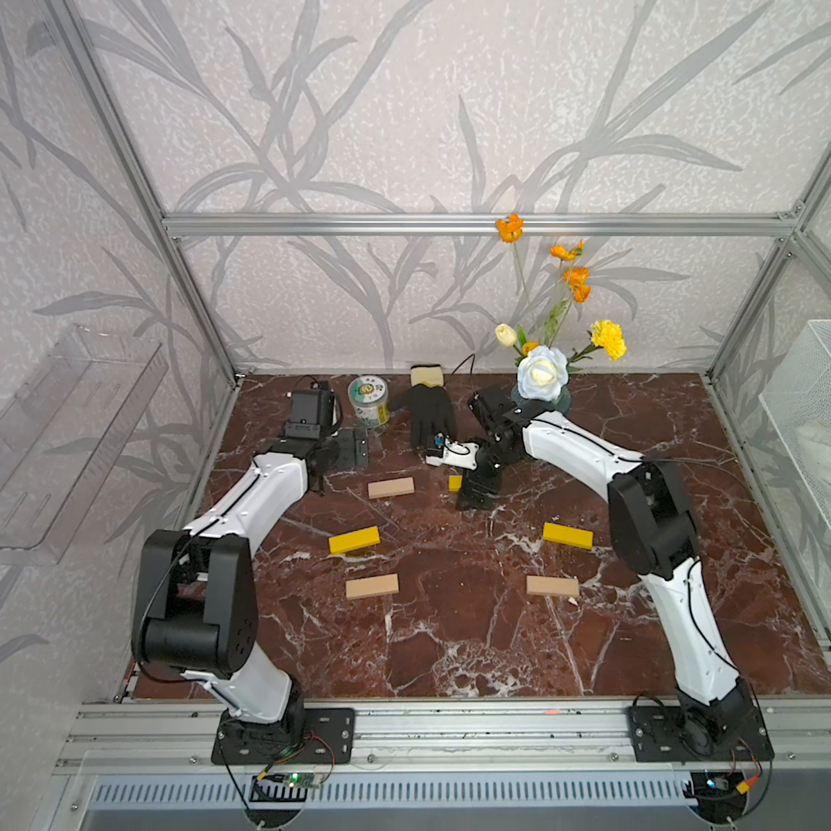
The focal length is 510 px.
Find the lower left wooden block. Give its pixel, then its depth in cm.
(383, 584), 89.5 cm
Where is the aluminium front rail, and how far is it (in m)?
(99, 737), 0.767 m
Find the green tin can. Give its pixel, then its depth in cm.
(368, 394), 108.4 cm
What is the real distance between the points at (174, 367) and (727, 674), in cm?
110.0
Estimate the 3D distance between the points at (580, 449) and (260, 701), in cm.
49.3
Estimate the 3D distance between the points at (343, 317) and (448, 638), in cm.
71.0
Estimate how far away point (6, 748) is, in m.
0.655
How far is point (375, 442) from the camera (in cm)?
111.8
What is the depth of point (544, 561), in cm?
92.9
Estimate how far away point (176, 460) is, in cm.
105.3
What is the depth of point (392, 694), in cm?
79.6
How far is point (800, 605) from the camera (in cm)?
88.7
